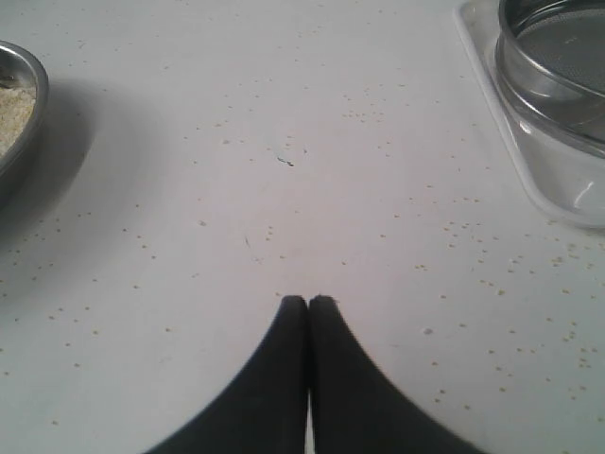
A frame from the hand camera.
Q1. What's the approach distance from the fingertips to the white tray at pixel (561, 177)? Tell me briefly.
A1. 18.5 cm or so.

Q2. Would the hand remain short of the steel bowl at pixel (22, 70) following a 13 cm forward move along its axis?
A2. Yes.

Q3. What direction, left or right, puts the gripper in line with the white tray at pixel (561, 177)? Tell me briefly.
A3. Right, judging by the image.

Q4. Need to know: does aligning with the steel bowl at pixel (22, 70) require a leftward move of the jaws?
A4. Yes.

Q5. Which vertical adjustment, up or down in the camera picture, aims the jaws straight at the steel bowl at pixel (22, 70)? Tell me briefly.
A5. I'd say up.

